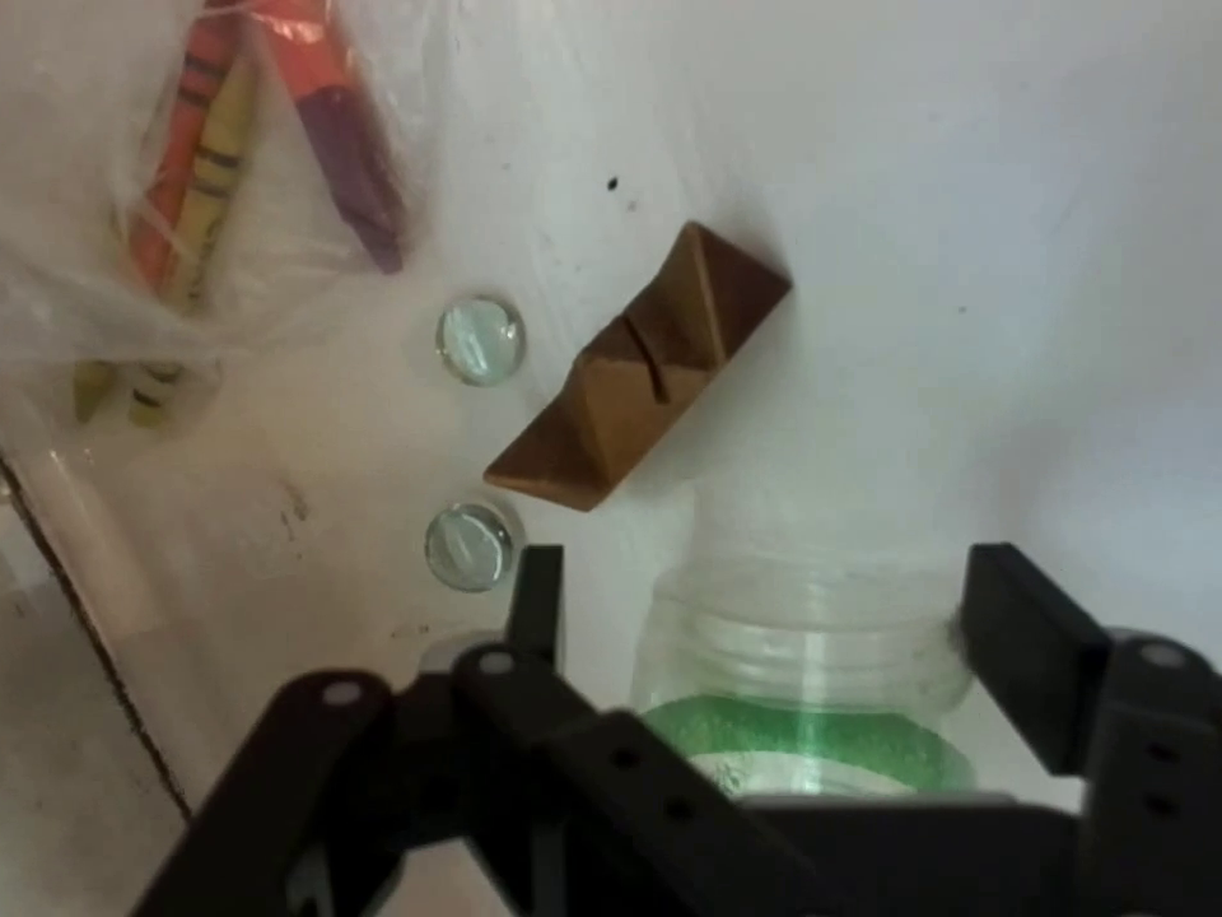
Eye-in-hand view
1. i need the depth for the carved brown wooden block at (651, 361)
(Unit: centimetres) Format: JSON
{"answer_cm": 16.6}
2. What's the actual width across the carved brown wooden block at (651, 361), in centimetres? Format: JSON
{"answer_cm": 2.1}
